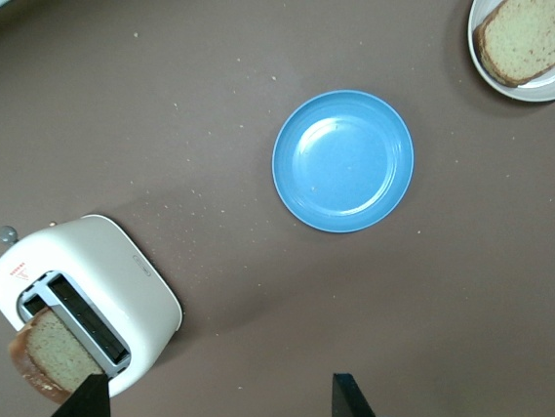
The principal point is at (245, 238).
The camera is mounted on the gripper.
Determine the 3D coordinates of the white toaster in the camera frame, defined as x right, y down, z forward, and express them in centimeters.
-19.6, 3.4, 44.3
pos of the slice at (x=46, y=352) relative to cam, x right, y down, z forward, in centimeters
-21.8, 12.4, 41.0
